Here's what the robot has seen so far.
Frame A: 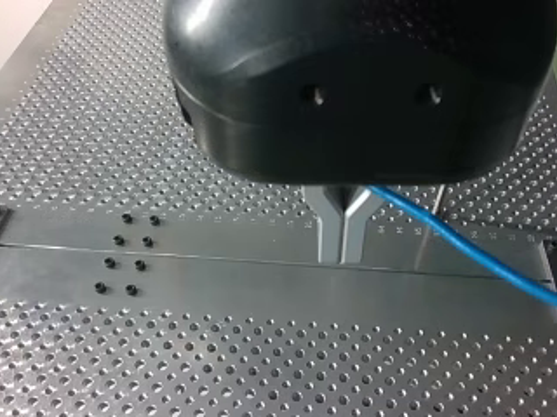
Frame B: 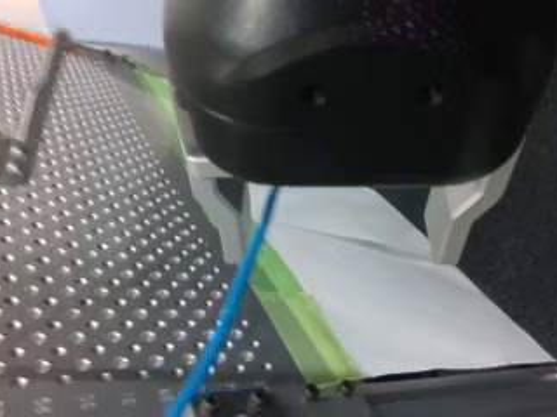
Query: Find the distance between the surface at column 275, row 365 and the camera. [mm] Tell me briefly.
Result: Somewhere near 336 mm.
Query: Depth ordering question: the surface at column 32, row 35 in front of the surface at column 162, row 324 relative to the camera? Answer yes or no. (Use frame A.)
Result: No.
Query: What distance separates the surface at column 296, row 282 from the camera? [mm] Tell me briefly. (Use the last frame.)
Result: 439 mm, roughly.
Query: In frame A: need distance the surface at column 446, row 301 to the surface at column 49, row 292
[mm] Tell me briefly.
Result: approx 385 mm
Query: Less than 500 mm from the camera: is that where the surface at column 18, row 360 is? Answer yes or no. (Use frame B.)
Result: Yes.
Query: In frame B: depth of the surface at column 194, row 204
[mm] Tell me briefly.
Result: The depth is 492 mm.
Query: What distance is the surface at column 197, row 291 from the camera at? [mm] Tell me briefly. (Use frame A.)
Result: 520 mm.
